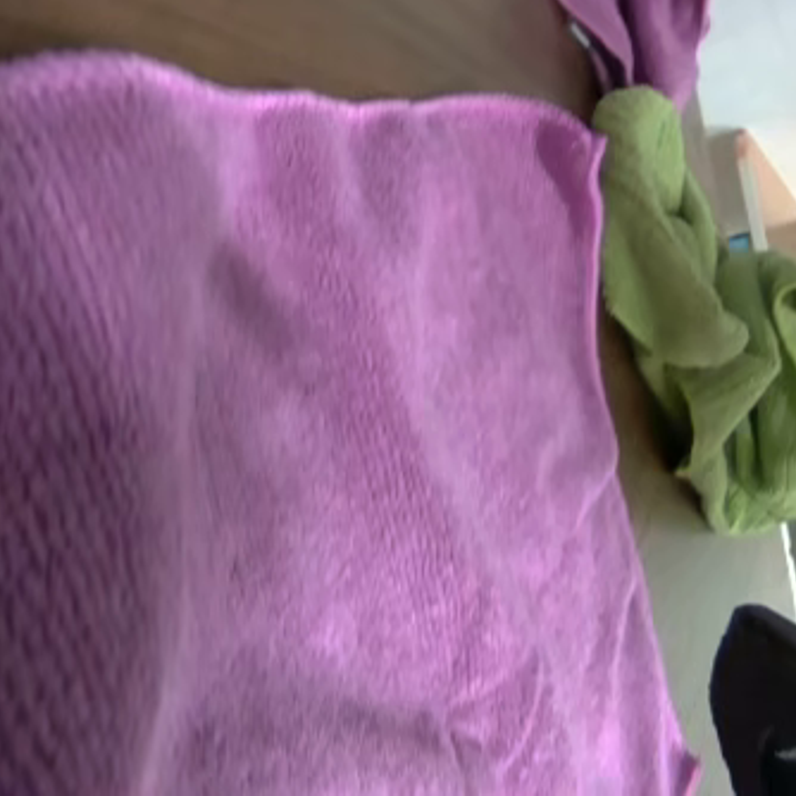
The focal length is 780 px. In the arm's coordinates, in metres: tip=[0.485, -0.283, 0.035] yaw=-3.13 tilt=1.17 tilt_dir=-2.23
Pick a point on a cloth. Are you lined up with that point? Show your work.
Cloth: at (711, 306)
Spot straight below the gripper: (124, 641)
Gap right in the picture: about 0.272 m
Gap up in the picture: about 0.149 m
Picture right, in the arm's axes = (cos(yaw), sin(yaw)) = (cos(-3.13), sin(-3.13)) = (-1.000, -0.012)
Picture up, in the arm's axes = (-sin(yaw), cos(yaw)) = (0.012, -1.000)
Move = gap right * picture right + gap up * picture up = 0.272 * (-1.000, -0.012) + 0.149 * (0.012, -1.000) = (-0.270, -0.152) m
Goal = tip + move = (0.485, -0.283) + (-0.270, -0.152) = (0.215, -0.435) m
Length of the move = sqrt((-0.270)^2 + (-0.152)^2) = 0.310 m
Lined up (within 0.02 m)? 0.310 >= 0.02, so no
